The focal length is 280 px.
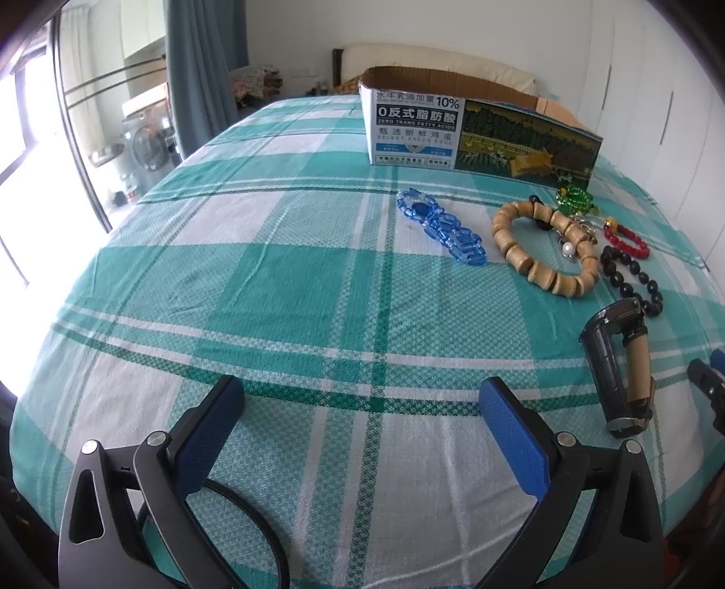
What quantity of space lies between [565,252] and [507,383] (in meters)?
0.13

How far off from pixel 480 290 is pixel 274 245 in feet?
0.42

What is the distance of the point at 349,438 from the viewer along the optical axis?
0.10 metres

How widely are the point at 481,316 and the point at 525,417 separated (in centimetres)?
6.9

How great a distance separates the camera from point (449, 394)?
0.360 feet

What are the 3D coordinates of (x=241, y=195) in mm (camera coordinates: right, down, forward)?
(-105, -93, 221)

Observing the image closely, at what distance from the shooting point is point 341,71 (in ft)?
5.55

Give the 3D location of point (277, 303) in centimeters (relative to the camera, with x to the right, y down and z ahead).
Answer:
(-4.3, 0.2, 14.1)

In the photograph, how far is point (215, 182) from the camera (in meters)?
0.25

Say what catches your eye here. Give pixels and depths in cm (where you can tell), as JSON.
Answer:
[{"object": "woven sheet", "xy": [281, 272], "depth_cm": 15.6}, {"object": "watch", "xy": [619, 363]}]

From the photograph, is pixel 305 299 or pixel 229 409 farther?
pixel 305 299

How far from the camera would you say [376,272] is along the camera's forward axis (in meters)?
0.15

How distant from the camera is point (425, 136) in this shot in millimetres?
228

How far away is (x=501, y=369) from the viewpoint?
0.12 m

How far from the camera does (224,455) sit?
0.297ft

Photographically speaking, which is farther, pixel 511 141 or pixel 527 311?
pixel 511 141

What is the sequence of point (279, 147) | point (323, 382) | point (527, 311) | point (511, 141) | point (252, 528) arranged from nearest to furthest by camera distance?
point (252, 528) < point (323, 382) < point (527, 311) < point (511, 141) < point (279, 147)

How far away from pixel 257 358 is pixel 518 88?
8.777 feet
